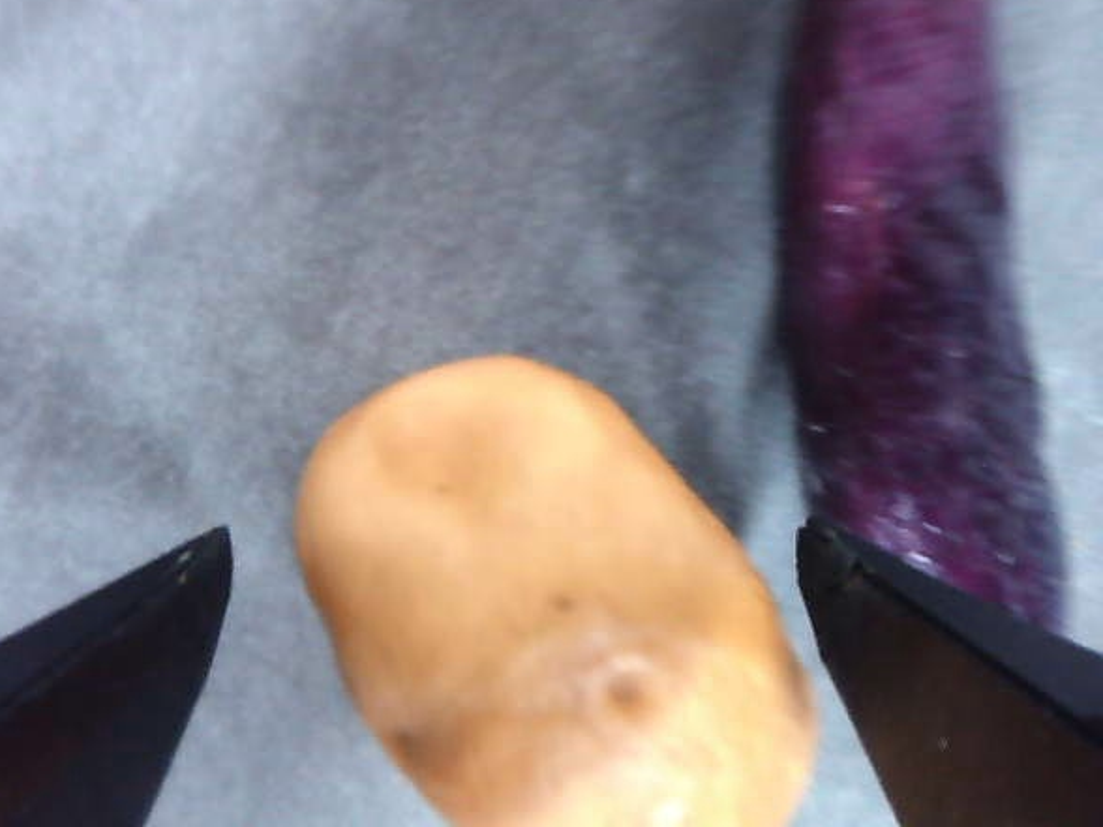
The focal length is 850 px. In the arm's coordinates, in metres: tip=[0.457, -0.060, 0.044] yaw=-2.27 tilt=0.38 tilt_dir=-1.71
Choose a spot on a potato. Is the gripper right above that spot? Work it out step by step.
Potato: pixel (563, 649)
Going straight down, the gripper lands at: (516, 550)
Gap right in the image: about -0.002 m
Gap up in the image: about -0.003 m
Image right, in the arm's axes = (cos(yaw), sin(yaw)) = (cos(-2.27), sin(-2.27)) = (-0.644, -0.765)
Image up, in the arm's axes = (-sin(yaw), cos(yaw)) = (0.765, -0.644)
Move = gap right * image right + gap up * image up = -0.002 * (-0.644, -0.765) + (-0.003) * (0.765, -0.644) = (-0.001, 0.003) m
Goal = tip + move = (0.457, -0.060) + (-0.001, 0.003) = (0.456, -0.057) m
Distance to move = sqrt((-0.001)^2 + 0.003^2) = 0.003 m
Lined up (within 0.02 m)? 0.003 < 0.02, so yes
